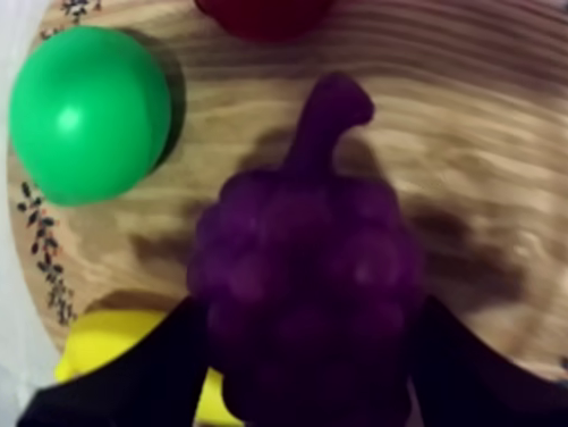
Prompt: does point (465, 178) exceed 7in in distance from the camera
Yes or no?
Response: no

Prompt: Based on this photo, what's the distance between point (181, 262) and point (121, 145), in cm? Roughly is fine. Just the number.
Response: 7

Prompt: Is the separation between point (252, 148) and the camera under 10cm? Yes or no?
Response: no

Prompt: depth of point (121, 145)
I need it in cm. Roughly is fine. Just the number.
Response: 14

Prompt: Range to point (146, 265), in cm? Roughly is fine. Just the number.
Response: 19

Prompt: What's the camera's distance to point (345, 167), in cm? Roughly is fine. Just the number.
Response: 16

